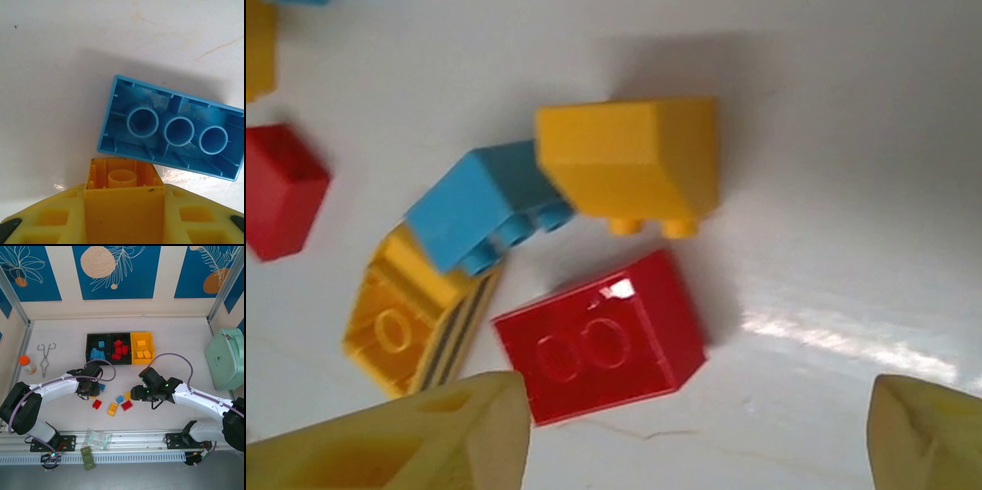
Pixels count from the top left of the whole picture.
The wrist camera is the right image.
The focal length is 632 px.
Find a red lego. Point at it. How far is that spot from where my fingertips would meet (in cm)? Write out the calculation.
Where the fingertips would meet: pixel (699, 403), depth ~ 9.4 cm
Red lego: pixel (601, 335), depth ~ 15.7 cm
Forward = object depth - fingertip depth = 15.7 - 9.4 = 6.3 cm
Right of the fingertips ~ -2.4 cm
Down from the fingertips ~ 0.5 cm
Distance = sqrt(forward**2 + right**2 + down**2) = sqrt(6.3**2 + (-2.4)**2 + 0.5**2) = 6.8 cm
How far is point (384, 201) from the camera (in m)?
0.213
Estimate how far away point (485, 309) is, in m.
0.198
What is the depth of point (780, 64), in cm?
14.9
